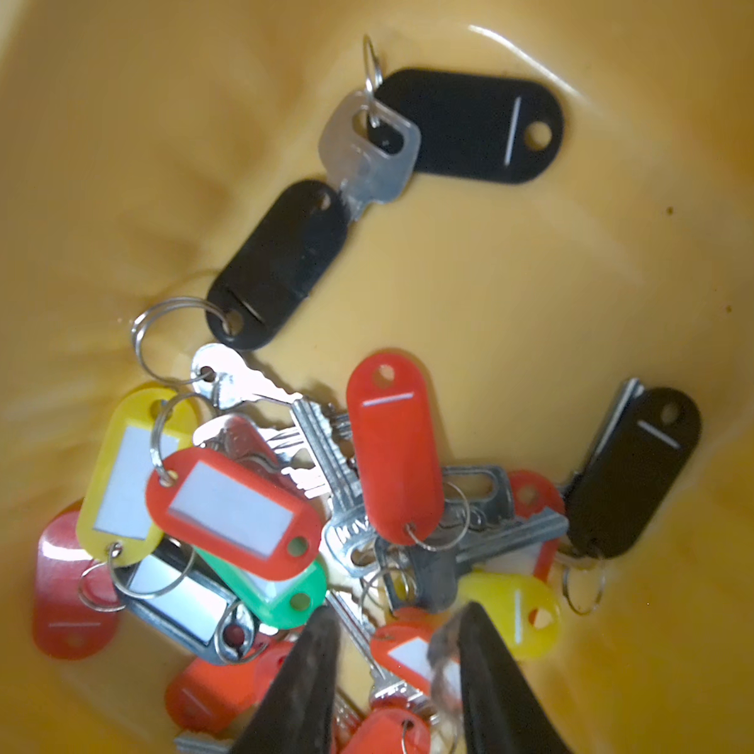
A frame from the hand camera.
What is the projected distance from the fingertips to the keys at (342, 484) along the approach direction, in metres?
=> 0.032 metres.
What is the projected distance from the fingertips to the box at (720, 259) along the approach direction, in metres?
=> 0.048 metres.
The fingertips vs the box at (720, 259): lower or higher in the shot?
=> Lower.
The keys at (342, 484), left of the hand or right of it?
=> Left.
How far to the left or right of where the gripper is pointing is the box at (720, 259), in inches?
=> Right 3.2 inches.
